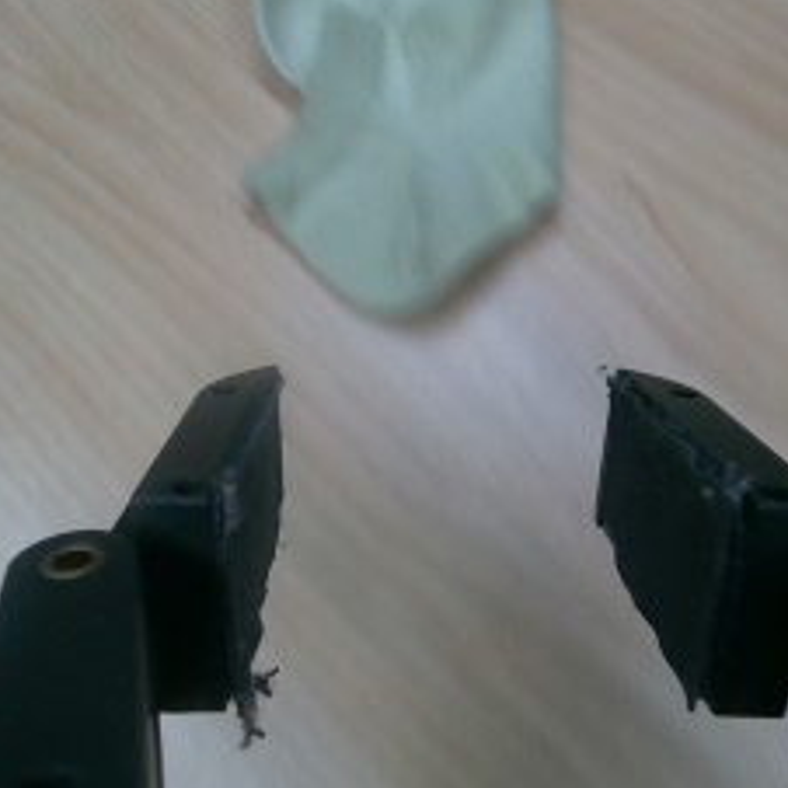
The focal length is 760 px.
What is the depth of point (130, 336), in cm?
20.0
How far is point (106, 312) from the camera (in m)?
0.20
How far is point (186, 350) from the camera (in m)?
0.20
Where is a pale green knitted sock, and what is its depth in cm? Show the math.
Position in the image: (409, 179)
Edges: (284, 146), (556, 146)
Apparent span = 556 - 284 = 272 px
Real span ≈ 7.4 cm
Depth = focal length × real span / apparent span = 760 × 7.4 / 272 = 20.7 cm
